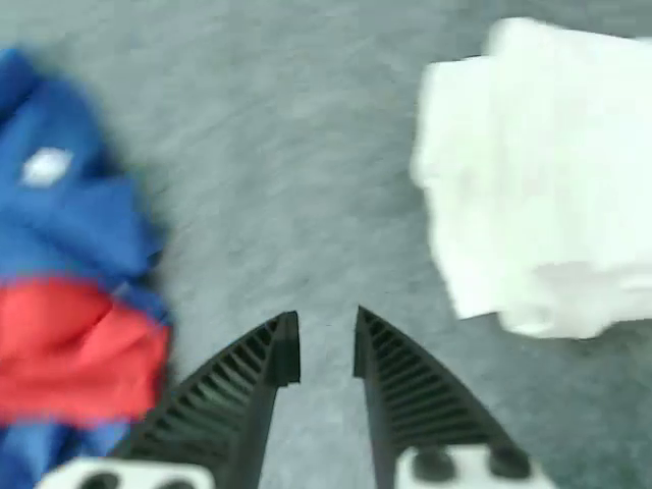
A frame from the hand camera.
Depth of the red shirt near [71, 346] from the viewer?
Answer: 9.8 inches
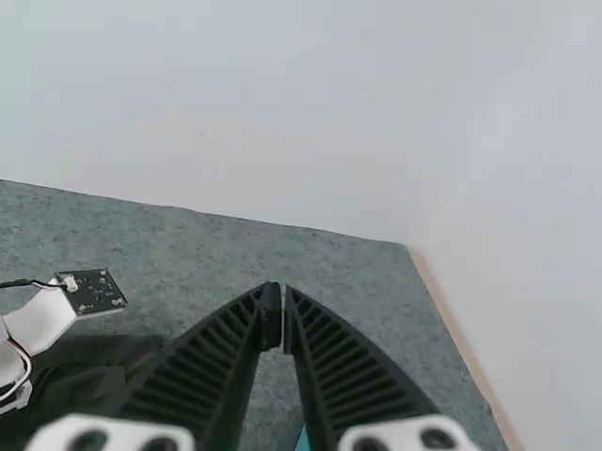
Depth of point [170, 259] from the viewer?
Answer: 21.1 inches
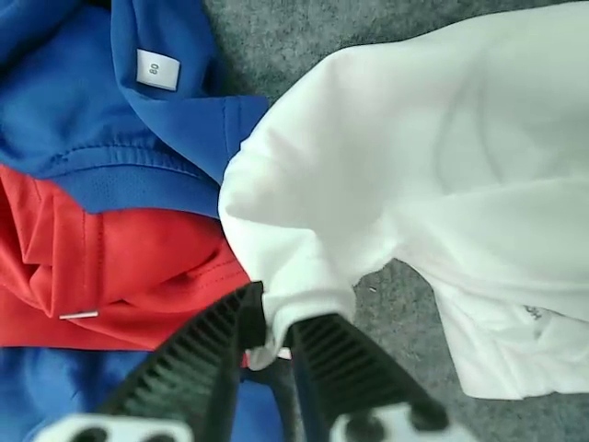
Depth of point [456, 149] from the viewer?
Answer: 6.7 inches
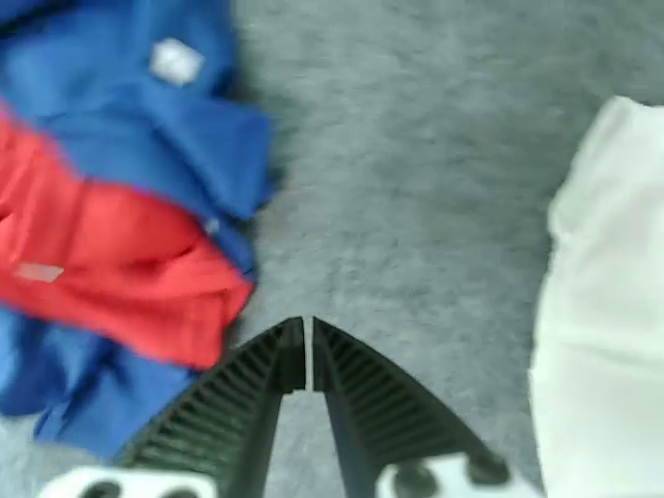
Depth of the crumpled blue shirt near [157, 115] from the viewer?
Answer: 7.5 inches
